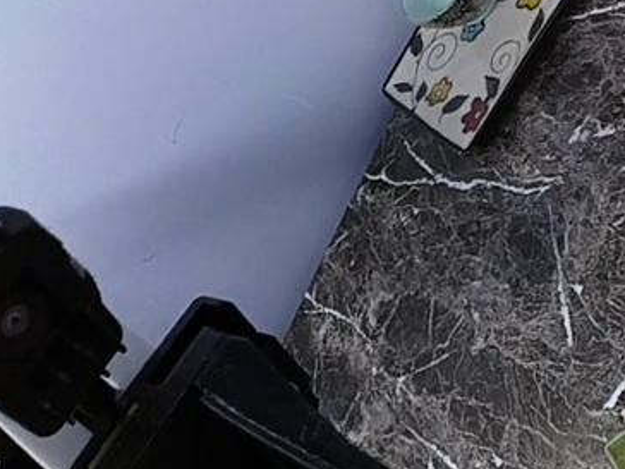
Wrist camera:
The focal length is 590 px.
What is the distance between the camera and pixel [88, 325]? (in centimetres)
Looks like 12.7 cm.

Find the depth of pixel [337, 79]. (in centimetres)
Maybe 69.4 cm.

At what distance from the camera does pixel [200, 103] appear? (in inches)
Estimated at 25.5 in.

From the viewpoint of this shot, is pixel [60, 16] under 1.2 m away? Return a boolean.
True

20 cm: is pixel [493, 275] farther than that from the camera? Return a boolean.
True

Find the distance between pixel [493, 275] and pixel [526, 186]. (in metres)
Best guess: 0.079 m.

